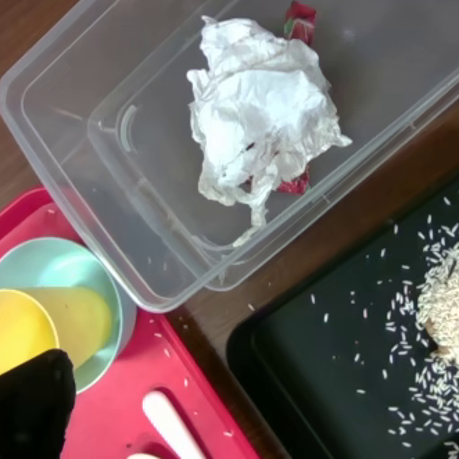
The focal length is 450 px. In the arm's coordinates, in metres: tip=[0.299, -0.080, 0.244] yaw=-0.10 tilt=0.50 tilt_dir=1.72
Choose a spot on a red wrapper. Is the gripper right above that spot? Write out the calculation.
Red wrapper: pixel (300, 18)
Spot straight below the gripper: (334, 270)
Offset right in the picture: about -0.022 m
Offset up in the picture: about 0.183 m
Picture right, in the arm's axes = (cos(yaw), sin(yaw)) = (cos(-0.10), sin(-0.10)) = (0.995, -0.100)
Picture up, in the arm's axes = (-sin(yaw), cos(yaw)) = (0.100, 0.995)
Move = offset right * picture right + offset up * picture up = -0.022 * (0.995, -0.100) + 0.183 * (0.100, 0.995) = (-0.004, 0.184) m
Target = tip + move = (0.299, -0.080) + (-0.004, 0.184) = (0.295, 0.104) m
Distance to move = sqrt((-0.004)^2 + 0.184^2) = 0.184 m
Lined up (within 0.02 m)? 0.184 >= 0.02, so no
